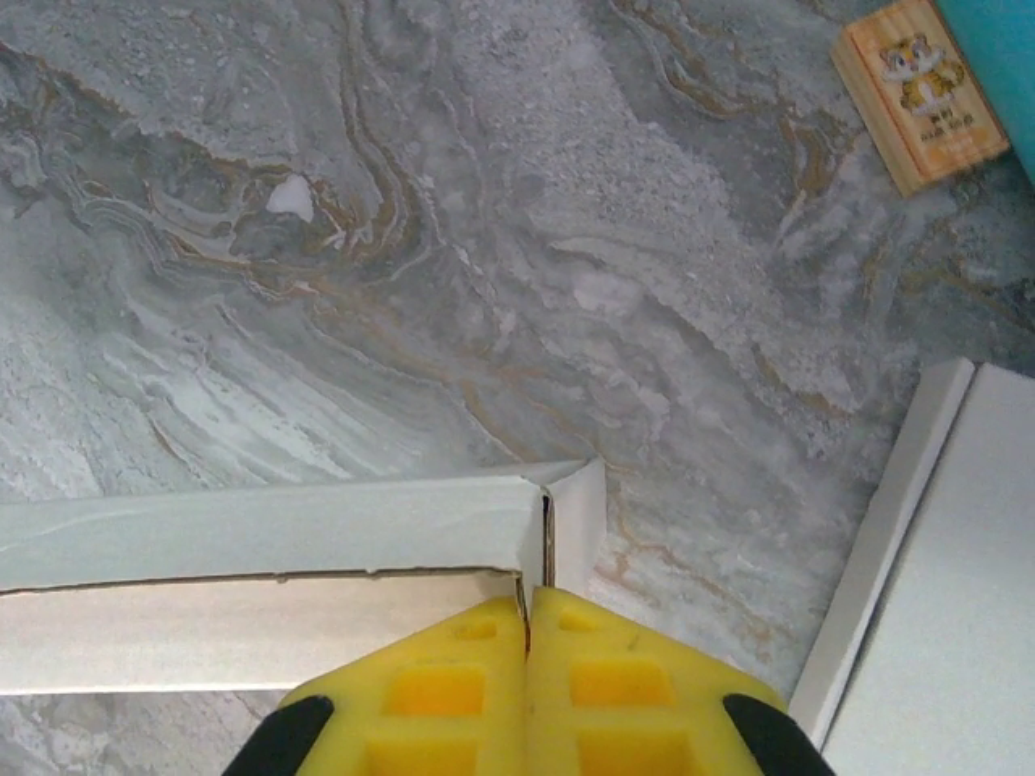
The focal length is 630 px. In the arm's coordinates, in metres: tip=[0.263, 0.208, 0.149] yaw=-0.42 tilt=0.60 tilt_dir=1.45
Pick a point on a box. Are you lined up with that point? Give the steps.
Box: at (917, 683)
Spot straight below the gripper: (598, 538)
Offset right in the picture ≈ 0.089 m
Offset up in the picture ≈ -0.038 m
Picture right, in the arm's axes = (cos(yaw), sin(yaw)) = (cos(-0.42), sin(-0.42)) = (0.913, -0.408)
Picture up, in the arm's axes = (-sin(yaw), cos(yaw)) = (0.408, 0.913)
Move = offset right × picture right + offset up × picture up = 0.089 × (0.913, -0.408) + (-0.038) × (0.408, 0.913) = (0.066, -0.071) m
Goal = tip + move = (0.263, 0.208) + (0.066, -0.071) = (0.329, 0.137) m
Distance to move = √(0.066² + (-0.071)²) = 0.097 m
Lined up (within 0.02 m)? 0.097 ≥ 0.02, so no
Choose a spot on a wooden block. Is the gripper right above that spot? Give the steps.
Wooden block: at (914, 89)
Spot straight below the gripper: (598, 538)
Offset right in the picture ≈ 0.108 m
Offset up in the picture ≈ 0.143 m
Picture right, in the arm's axes = (cos(yaw), sin(yaw)) = (cos(-0.42), sin(-0.42)) = (0.913, -0.408)
Picture up, in the arm's axes = (-sin(yaw), cos(yaw)) = (0.408, 0.913)
Move = offset right × picture right + offset up × picture up = 0.108 × (0.913, -0.408) + 0.143 × (0.408, 0.913) = (0.157, 0.086) m
Goal = tip + move = (0.263, 0.208) + (0.157, 0.086) = (0.420, 0.294) m
Distance to move = √(0.157² + 0.086²) = 0.179 m
Lined up (within 0.02 m)? 0.179 ≥ 0.02, so no
